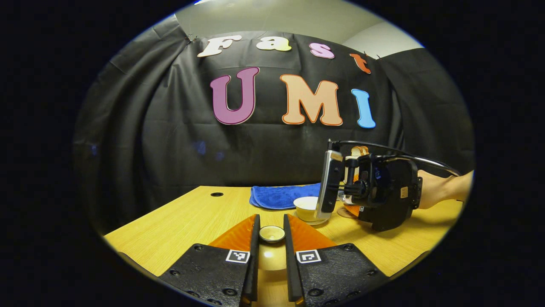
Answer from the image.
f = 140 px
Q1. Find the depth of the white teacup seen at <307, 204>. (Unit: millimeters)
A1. About 300 millimeters from the camera.

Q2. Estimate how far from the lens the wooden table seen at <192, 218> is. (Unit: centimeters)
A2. Depth: 27.4 centimeters.

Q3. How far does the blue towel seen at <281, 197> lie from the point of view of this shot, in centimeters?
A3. The depth is 42.0 centimeters.

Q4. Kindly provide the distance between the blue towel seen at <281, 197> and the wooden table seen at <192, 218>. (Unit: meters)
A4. 0.278 meters

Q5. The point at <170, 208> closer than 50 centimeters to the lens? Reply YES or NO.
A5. YES

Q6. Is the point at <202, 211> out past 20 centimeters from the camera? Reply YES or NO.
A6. YES

